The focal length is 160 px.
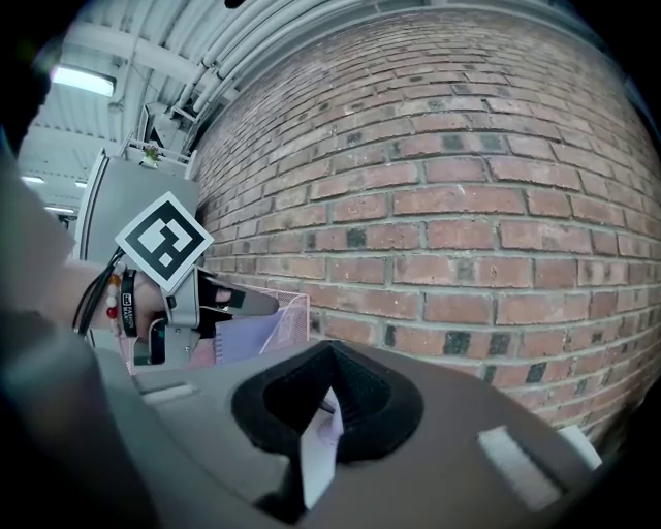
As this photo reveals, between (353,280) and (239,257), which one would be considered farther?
(239,257)

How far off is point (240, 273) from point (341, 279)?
36.6 cm

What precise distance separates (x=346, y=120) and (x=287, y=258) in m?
0.379

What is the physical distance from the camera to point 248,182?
0.489 m

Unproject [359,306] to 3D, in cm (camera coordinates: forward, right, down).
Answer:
(27.8, 5.5, 7.5)

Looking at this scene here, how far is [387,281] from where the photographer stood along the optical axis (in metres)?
0.256

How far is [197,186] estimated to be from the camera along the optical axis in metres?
0.608

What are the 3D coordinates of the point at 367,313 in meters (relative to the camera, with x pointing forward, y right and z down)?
(0.271, 0.067, 0.087)

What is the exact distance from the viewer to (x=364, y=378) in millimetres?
70

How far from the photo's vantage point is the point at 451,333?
0.657ft

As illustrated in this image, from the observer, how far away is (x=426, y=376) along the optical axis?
0.190 feet

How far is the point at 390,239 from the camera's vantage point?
256 mm

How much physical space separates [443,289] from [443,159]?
0.227 metres

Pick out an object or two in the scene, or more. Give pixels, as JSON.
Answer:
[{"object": "purple notebook", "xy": [243, 335]}]

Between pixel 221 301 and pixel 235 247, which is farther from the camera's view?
pixel 235 247

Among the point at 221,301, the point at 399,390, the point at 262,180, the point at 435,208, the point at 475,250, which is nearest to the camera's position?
the point at 399,390

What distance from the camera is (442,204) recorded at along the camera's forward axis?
0.214 metres

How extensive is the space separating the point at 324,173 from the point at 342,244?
17.6 cm
